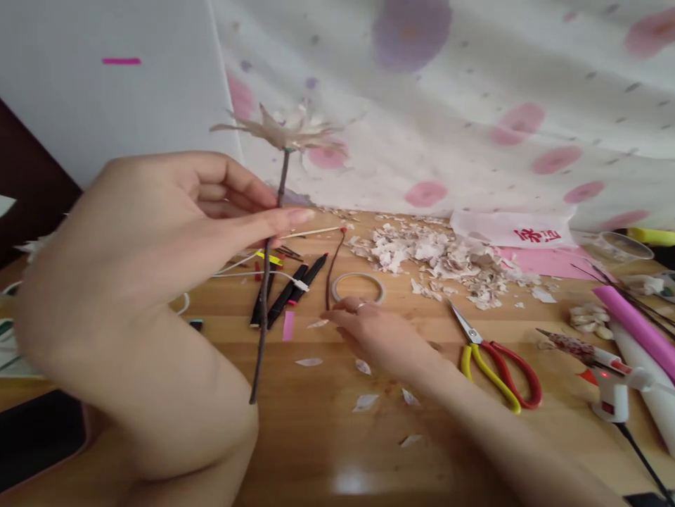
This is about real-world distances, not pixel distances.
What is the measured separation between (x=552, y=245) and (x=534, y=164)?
254 mm

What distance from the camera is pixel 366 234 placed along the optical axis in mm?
489

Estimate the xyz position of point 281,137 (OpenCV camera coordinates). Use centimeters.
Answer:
(-2.8, -7.7, 11.4)

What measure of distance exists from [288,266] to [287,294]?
0.08m

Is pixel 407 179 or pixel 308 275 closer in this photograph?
pixel 308 275

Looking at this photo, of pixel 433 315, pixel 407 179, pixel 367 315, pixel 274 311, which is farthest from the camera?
pixel 407 179

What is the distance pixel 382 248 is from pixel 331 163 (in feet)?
0.80

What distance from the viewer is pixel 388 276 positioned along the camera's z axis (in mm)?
406

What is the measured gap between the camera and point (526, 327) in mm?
372

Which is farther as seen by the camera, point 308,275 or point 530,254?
point 530,254

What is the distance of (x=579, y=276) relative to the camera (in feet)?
1.56

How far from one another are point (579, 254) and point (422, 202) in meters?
0.44

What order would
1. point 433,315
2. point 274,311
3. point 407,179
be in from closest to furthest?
point 274,311, point 433,315, point 407,179

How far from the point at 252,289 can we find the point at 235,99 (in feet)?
1.27

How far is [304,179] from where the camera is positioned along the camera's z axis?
0.48m

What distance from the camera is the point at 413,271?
42.3 cm

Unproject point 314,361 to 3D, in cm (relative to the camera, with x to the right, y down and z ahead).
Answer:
(-2.9, 18.5, 28.8)

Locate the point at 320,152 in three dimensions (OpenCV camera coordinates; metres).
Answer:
(-0.031, -0.251, 0.422)

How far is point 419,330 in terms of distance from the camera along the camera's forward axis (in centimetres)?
33.4

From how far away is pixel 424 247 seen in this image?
0.45 metres

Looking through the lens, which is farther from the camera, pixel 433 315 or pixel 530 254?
pixel 530 254

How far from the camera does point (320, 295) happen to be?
36.2 centimetres

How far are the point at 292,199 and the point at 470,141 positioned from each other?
1.258 feet
